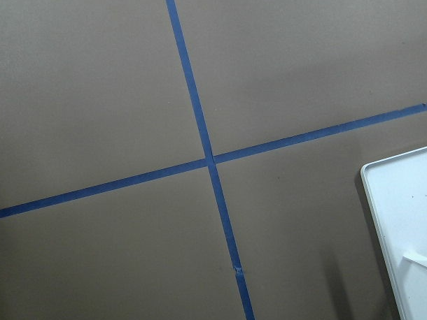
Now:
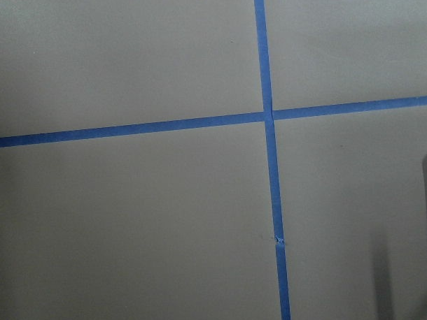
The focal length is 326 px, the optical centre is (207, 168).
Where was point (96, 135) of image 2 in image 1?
[64, 200]
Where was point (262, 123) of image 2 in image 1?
[206, 168]
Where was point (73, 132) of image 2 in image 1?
[43, 200]
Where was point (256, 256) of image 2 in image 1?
[219, 286]
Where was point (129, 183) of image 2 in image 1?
[97, 237]
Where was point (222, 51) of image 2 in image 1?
[161, 112]
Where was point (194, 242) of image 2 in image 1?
[162, 282]
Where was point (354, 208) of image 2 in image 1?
[300, 231]
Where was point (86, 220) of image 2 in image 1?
[64, 276]
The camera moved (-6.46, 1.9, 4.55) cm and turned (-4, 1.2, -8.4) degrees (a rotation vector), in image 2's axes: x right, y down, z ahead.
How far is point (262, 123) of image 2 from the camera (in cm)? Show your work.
Same point in image 1: (206, 168)
Lens distortion: small
Without the rotation = (206, 168) rotated by (4, -1.2, 8.4) degrees = (201, 145)
Parallax in x = 201 - 262 = -61 px
Pixels from centre = 201 - 207 = -6 px
Depth = (focal length * move right - pixels from centre * move ahead) / parallax = (326 * (-6.46) - (-6) * 4.55) / (-61) = (-2105.96 - (-27.3)) / (-61) = -2078.66 / (-61) = 34.1 cm
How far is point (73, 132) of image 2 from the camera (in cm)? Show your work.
Same point in image 1: (43, 200)
Lens distortion: small
Without the rotation = (43, 200) rotated by (4, -1.2, 8.4) degrees = (33, 152)
Parallax in x = 33 - 73 = -40 px
Pixels from centre = 33 - 207 = -174 px
Depth = (focal length * move right - pixels from centre * move ahead) / parallax = (326 * (-6.46) - (-174) * 4.55) / (-40) = (-2105.96 - (-791.7)) / (-40) = -1314.26 / (-40) = 32.9 cm
